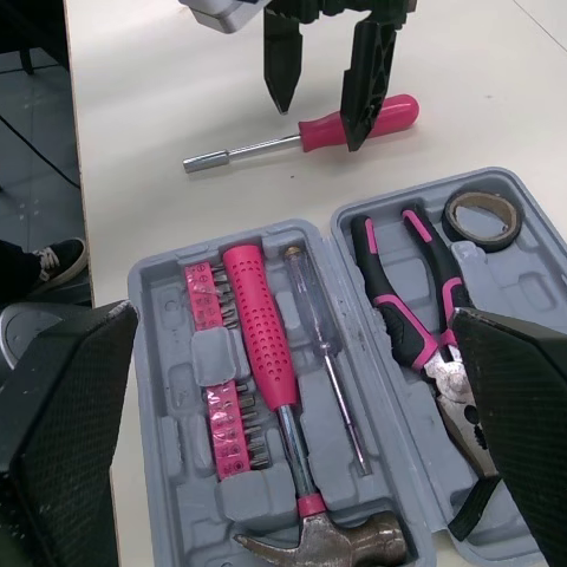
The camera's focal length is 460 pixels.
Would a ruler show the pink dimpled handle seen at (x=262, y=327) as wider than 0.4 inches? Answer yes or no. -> yes
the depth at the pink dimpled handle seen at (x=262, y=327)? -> Measured from the camera, the pink dimpled handle seen at (x=262, y=327) is 9.7 inches away.
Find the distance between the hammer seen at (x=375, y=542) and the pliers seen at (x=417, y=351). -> The real-world distance between the hammer seen at (x=375, y=542) and the pliers seen at (x=417, y=351) is approximately 3.5 inches.
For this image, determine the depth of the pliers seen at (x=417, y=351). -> The camera sees the pliers seen at (x=417, y=351) at a depth of 9.1 inches.
